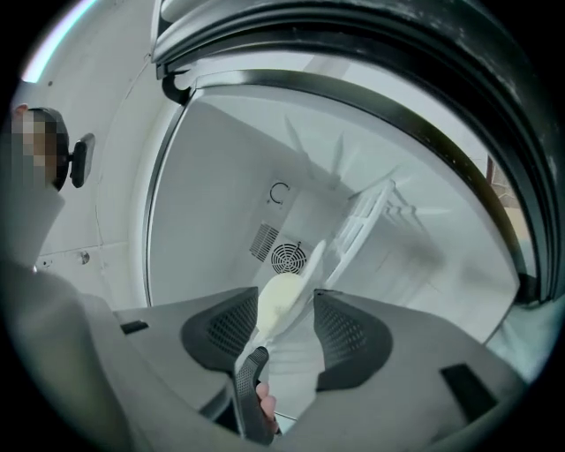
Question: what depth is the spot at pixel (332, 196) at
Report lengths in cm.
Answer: Looks like 24.1 cm.

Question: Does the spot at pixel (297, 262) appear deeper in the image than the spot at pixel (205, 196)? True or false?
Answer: True

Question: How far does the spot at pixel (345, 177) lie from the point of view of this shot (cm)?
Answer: Approximately 13.0 cm.

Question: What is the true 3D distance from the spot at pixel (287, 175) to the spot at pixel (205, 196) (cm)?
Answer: I'd say 16.3 cm.

